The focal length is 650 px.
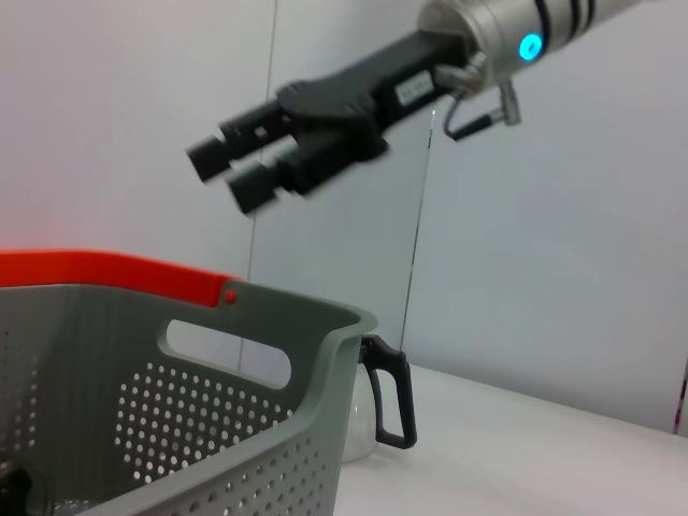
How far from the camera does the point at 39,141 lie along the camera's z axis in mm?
453

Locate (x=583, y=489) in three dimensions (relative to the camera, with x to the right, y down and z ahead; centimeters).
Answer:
(23.6, 21.8, 63.5)

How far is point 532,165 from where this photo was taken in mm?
923

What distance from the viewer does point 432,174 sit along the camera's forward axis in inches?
38.89

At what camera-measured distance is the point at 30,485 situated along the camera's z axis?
41.8cm

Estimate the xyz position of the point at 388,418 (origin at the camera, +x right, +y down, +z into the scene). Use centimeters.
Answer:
(5.6, 17.1, 71.7)

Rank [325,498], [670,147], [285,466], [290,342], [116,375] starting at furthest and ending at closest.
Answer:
[670,147]
[116,375]
[290,342]
[325,498]
[285,466]

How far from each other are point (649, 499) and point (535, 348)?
1.070 feet

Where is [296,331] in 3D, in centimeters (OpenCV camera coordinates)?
(-2.6, 4.3, 40.6)

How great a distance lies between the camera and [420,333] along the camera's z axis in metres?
1.02

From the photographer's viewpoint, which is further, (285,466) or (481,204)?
(481,204)

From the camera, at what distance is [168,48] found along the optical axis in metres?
0.53

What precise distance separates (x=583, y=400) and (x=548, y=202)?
0.28m

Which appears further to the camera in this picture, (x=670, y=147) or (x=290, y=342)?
(x=670, y=147)

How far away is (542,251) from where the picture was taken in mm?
926

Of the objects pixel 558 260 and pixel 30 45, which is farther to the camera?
pixel 558 260

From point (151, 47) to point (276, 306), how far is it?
0.25m

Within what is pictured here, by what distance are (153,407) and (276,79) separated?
355 millimetres

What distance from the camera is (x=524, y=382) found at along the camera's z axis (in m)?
0.95

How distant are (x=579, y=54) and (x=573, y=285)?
312mm

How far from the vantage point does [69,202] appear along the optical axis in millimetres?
481

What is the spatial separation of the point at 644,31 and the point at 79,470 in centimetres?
82.1

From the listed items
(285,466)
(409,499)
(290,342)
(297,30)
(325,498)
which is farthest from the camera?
(297,30)
